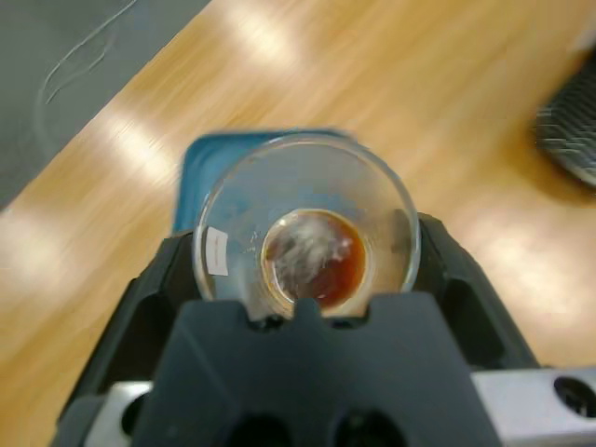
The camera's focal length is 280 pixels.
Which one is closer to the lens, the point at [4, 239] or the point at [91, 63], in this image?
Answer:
Going with the point at [4, 239].
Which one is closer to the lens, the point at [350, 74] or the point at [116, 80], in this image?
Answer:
Going with the point at [350, 74].
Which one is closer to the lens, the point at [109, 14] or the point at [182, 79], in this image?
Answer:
Going with the point at [182, 79].
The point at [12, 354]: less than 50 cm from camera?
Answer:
Yes
